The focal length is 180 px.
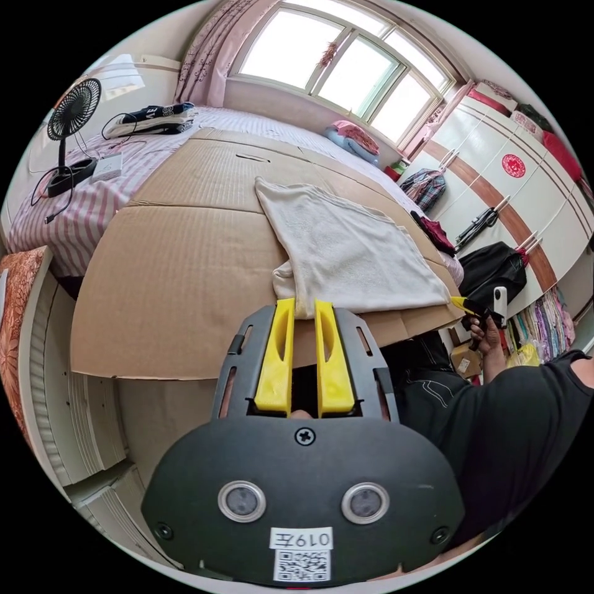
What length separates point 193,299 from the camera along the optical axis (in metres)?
0.209

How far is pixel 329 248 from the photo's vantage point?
356 mm

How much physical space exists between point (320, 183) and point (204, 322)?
2.132 feet

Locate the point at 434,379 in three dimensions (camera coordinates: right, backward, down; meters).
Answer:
(0.346, -0.329, 0.208)

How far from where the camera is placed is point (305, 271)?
0.925 feet

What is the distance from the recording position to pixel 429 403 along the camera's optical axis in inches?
10.44

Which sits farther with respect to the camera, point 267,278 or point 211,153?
point 211,153

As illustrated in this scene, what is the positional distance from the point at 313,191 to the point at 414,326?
46.7 cm

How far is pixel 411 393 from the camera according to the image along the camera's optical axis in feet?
1.014

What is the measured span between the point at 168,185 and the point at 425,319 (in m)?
0.749

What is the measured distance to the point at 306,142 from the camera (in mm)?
1164

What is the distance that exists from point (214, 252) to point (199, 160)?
1.387 feet

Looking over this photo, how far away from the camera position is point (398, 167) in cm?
243.7

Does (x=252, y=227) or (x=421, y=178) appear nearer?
(x=252, y=227)

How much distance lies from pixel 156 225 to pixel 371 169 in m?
2.237

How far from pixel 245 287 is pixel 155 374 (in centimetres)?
16.5

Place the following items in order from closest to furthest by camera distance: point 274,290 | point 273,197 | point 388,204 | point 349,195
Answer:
point 274,290, point 273,197, point 349,195, point 388,204

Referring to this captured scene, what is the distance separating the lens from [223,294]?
230mm

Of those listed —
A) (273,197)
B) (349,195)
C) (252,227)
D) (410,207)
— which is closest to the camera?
(252,227)

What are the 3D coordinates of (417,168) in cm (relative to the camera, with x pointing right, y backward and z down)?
(207.3, -210.3, -224.8)

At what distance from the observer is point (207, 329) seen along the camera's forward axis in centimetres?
19.8

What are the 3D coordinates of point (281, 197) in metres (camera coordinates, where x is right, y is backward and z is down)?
(-0.039, -0.404, -0.253)
